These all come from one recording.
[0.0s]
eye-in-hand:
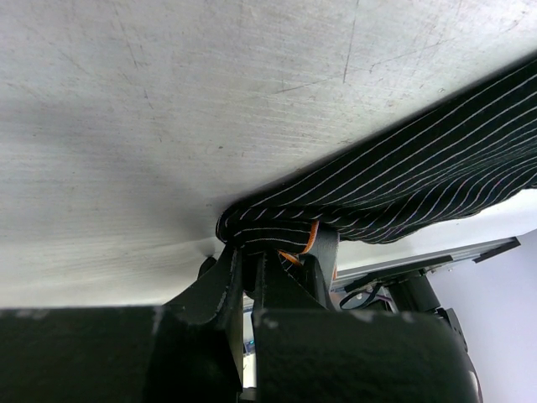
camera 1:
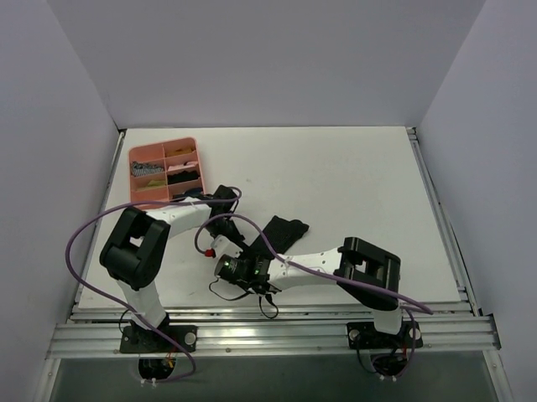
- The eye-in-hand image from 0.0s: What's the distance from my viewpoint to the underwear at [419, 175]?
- 12.8 centimeters
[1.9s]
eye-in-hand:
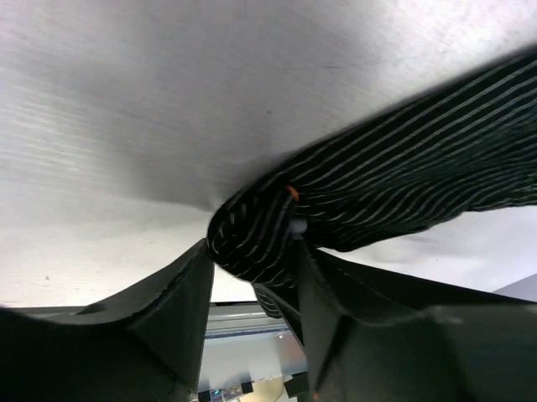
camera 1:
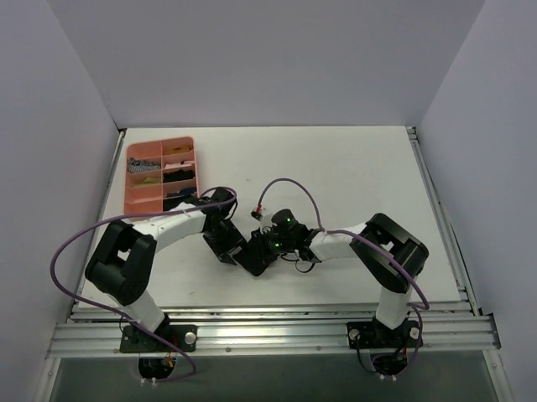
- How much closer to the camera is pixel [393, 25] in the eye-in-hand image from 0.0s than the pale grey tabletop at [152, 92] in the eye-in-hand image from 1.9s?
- 2.5 centimeters
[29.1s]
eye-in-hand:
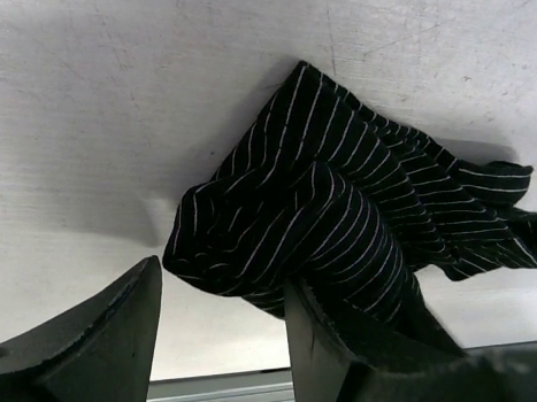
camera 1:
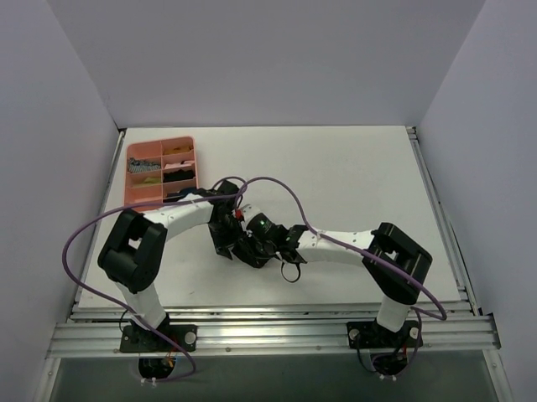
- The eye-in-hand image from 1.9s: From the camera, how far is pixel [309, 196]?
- 15.5 centimeters
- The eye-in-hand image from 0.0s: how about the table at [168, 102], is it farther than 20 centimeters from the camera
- No
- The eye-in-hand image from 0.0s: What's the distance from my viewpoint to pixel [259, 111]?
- 9.0 centimeters
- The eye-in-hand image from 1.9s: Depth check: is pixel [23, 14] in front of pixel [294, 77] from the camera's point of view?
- Yes
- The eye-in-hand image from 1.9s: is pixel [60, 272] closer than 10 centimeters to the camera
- No
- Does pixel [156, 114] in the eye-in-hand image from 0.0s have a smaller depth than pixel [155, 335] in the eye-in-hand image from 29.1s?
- Yes
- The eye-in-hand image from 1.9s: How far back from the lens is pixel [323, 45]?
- 10.2 centimeters
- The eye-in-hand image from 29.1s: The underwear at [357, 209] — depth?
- 12.8 centimeters
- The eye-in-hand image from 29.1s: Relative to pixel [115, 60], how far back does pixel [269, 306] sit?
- 4.3 centimeters
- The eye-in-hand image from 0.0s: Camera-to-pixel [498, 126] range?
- 11.4 centimeters
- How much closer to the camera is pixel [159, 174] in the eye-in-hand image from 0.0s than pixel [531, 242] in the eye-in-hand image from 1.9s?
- 27.4 centimeters
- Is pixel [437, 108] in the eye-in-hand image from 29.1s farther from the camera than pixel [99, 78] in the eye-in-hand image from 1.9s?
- Yes
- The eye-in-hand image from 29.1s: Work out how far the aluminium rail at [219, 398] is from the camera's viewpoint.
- 32.3 centimeters
